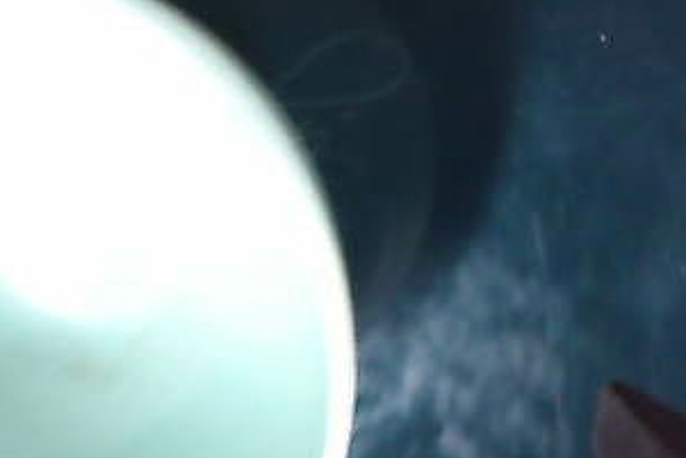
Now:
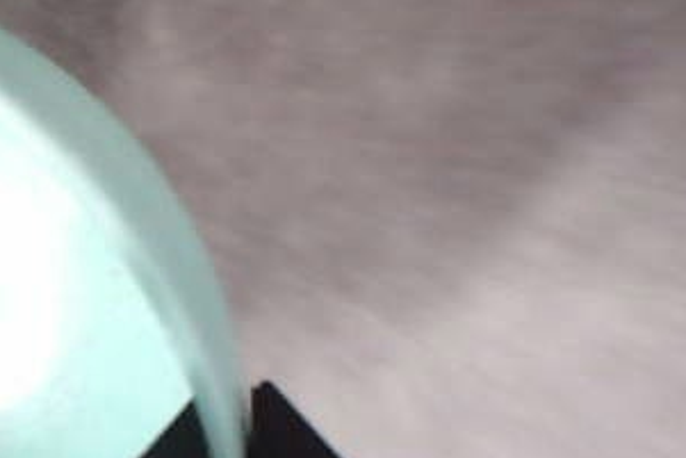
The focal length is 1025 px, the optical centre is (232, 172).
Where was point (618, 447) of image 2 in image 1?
out of view
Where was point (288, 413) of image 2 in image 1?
on the gripper
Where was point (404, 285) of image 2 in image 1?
out of view
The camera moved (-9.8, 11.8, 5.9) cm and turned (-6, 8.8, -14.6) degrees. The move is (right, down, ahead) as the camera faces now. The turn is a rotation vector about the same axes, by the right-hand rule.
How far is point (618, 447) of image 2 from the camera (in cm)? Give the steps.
Match in image 1: out of view, so can't triangulate
Estimated depth ≈ 19.6 cm
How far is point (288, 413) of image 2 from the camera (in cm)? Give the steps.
Match in image 1: it moves with the camera, so can't triangulate
Estimated depth ≈ 11.3 cm
